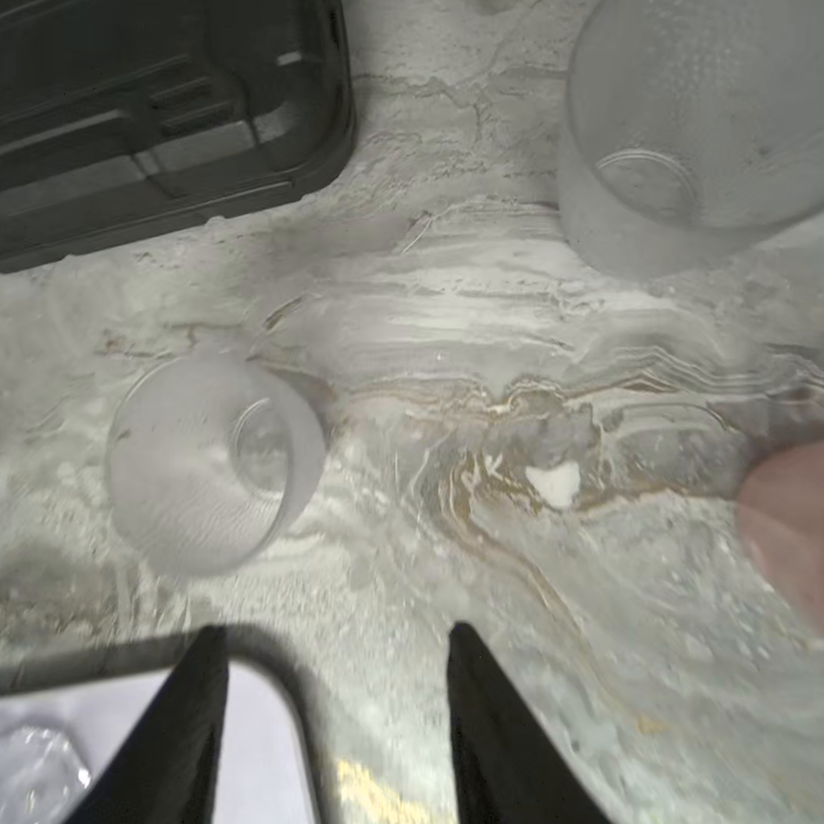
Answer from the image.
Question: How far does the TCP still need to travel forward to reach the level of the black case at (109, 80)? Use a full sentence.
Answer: Projected onto the approach axis, the distance from the fingertips to the black case comes to 18.8 centimeters.

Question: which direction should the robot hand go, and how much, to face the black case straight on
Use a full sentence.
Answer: Aligning the claw with the black case in the end effector's frame takes 10.1 centimeters to the left and 8.6 centimeters up.

